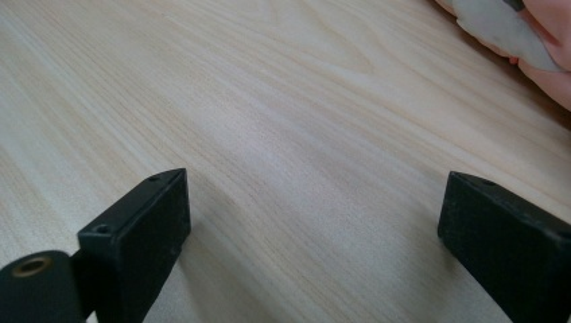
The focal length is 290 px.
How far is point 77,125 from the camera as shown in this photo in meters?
0.122

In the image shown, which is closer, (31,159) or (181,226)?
(181,226)

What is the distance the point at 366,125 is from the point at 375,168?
2.0cm

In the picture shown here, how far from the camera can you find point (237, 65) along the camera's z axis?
13.8cm

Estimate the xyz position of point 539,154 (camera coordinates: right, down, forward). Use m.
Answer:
(0.101, -0.003, 0.115)

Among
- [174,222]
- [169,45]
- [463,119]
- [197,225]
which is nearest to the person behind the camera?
[174,222]

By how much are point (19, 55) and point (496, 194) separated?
20.2cm

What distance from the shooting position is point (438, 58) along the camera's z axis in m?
0.141

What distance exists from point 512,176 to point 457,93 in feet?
0.139

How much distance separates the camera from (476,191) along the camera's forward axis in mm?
72

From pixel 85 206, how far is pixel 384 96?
12.7cm

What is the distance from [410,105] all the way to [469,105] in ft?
0.086

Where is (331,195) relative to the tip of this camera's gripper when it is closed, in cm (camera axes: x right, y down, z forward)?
(0.8, 0.6, -0.5)

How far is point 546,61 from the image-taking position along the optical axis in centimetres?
11.1

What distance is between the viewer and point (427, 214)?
10.4 centimetres

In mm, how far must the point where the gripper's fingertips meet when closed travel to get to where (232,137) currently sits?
35

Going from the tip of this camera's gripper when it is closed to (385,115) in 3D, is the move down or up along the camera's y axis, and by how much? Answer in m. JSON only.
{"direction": "up", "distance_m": 0.026}

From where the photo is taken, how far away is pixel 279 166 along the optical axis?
113 millimetres

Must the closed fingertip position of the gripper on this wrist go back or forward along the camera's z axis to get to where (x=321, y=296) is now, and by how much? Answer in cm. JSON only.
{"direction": "back", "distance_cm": 2.1}

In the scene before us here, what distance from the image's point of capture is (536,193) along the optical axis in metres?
0.108

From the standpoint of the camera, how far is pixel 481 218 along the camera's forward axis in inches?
2.76

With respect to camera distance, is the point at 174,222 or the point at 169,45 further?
the point at 169,45

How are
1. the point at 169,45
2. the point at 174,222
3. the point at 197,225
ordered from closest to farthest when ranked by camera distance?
the point at 174,222, the point at 197,225, the point at 169,45

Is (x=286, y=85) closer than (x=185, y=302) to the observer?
No

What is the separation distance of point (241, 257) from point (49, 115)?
105 millimetres

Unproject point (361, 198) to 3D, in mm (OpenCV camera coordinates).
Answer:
(28, 14, 107)

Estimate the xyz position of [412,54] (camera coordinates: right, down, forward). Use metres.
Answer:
(0.062, -0.052, 0.142)
